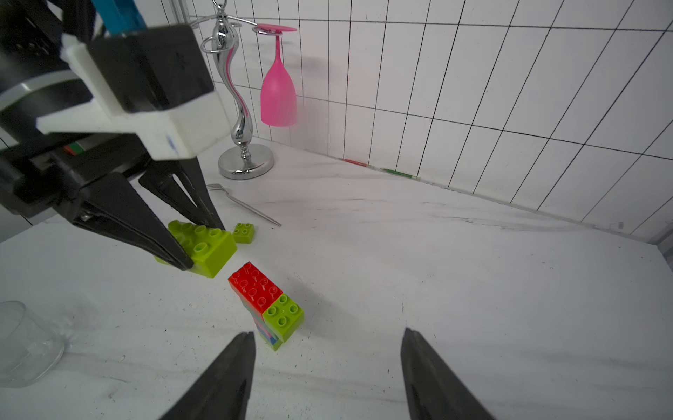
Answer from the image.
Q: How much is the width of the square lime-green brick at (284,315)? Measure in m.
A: ~0.036 metres
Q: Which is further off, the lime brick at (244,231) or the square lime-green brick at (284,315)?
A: the lime brick
